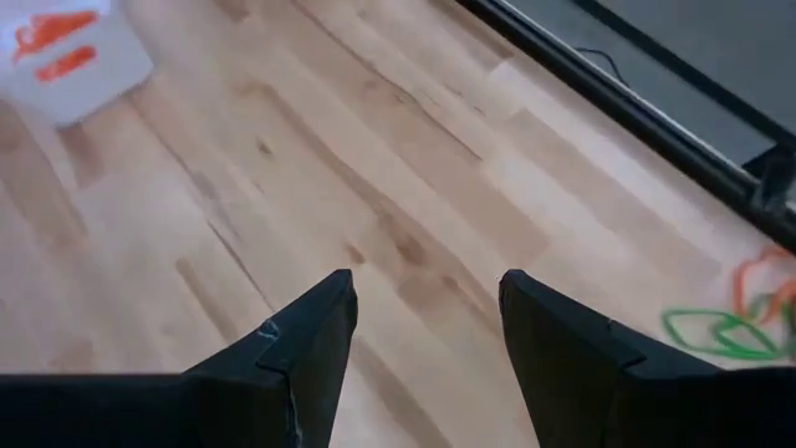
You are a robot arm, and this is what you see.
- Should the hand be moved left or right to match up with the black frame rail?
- Easy: right.
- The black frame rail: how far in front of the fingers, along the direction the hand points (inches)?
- 9.5 inches.
